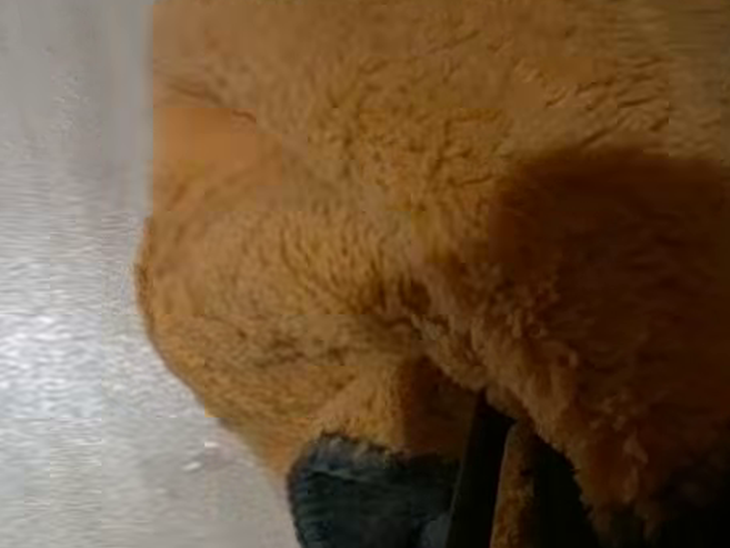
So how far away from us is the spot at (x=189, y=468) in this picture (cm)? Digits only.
19.4

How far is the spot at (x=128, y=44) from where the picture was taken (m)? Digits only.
0.202

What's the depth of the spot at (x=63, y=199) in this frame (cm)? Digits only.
19.9

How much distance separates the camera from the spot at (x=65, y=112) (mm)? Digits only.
200

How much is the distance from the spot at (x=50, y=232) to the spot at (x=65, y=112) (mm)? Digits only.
22

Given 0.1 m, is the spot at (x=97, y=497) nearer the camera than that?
no

